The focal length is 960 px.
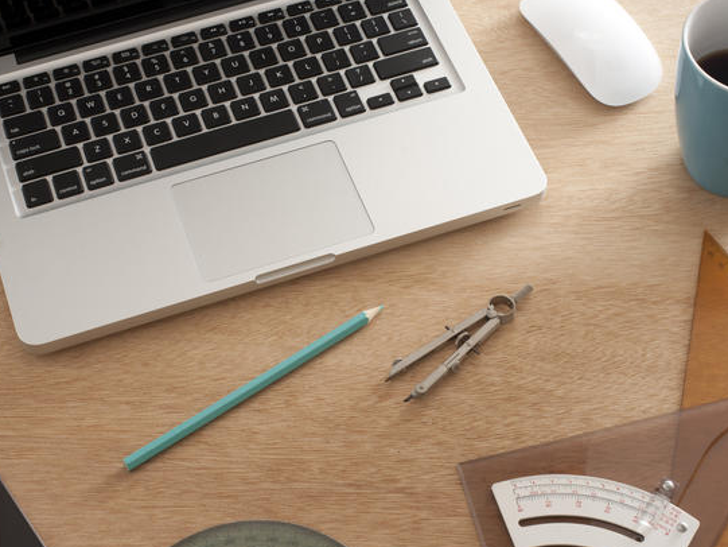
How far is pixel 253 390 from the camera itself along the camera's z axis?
800mm

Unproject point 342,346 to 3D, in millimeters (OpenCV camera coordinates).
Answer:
(-19, 64, 829)

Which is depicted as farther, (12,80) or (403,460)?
(12,80)

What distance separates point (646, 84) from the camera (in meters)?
0.94

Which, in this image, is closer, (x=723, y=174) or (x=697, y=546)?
(x=697, y=546)

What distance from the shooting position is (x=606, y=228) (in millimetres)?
882

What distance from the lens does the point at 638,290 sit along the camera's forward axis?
845 mm

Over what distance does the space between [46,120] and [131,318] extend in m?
0.22

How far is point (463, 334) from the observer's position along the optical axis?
821 millimetres

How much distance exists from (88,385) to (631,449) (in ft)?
1.49

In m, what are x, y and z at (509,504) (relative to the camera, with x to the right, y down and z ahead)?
(0.11, 0.18, 0.74)

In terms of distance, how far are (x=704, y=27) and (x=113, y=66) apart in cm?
55

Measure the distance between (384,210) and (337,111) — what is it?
11 cm

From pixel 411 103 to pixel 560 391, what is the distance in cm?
31

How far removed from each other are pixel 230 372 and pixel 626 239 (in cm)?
38

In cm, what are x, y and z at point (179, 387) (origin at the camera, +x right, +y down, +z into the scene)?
(-16, 10, 81)

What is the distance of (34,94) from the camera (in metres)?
0.91

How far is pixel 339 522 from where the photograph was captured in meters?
0.75

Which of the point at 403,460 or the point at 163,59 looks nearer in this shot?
the point at 403,460

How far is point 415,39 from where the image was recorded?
36.9 inches

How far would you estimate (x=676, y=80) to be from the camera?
850mm
